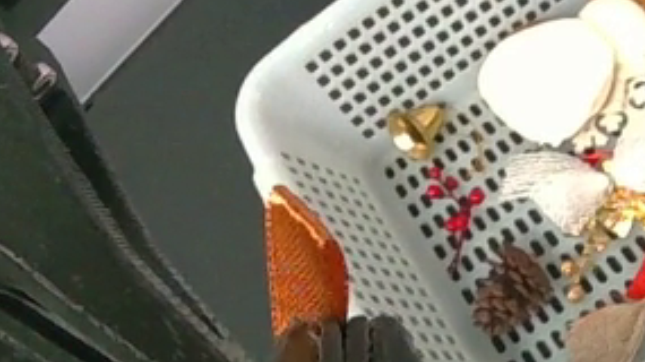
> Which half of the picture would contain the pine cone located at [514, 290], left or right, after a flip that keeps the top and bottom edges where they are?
left
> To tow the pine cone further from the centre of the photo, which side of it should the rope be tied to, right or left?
right
